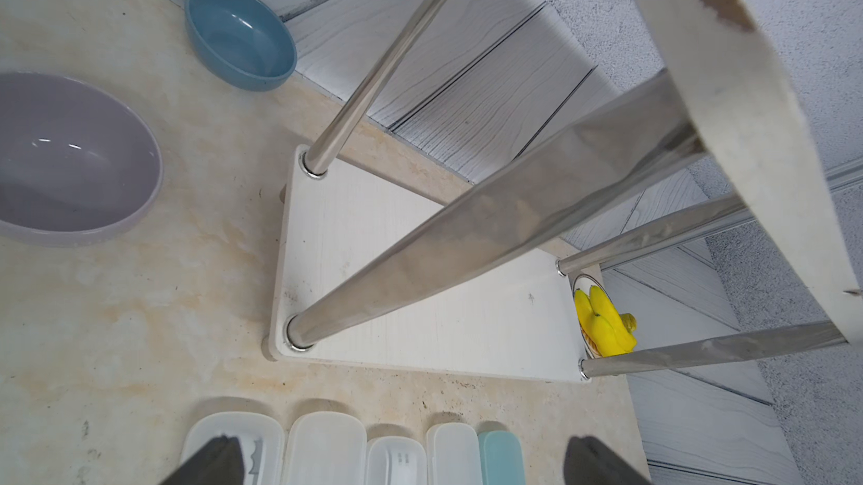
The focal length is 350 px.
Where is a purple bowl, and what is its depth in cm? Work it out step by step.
Location: (38, 156)
Endpoints: (20, 241), (59, 75)
Size in pixels = sqrt((59 - 20)^2 + (241 - 75)^2) = 171 px
True size ≈ 11.3 cm
Distance from the camera = focal length * true size / size in pixels = 350 * 11.3 / 171 = 23.1 cm
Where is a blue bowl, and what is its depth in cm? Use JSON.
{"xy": [238, 41], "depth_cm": 41.5}
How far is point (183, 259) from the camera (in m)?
0.307
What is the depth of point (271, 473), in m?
0.286
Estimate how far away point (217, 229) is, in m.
0.334
